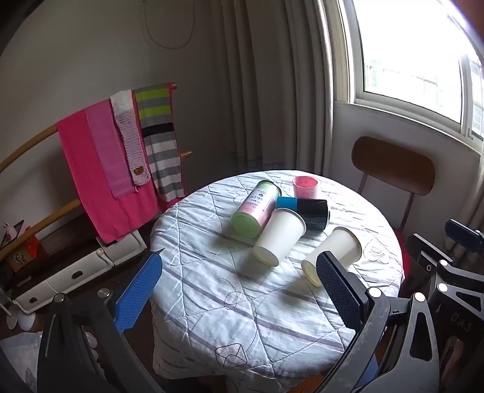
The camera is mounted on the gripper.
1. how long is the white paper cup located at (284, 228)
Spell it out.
Ten centimetres
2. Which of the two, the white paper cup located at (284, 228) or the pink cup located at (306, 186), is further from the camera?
The pink cup
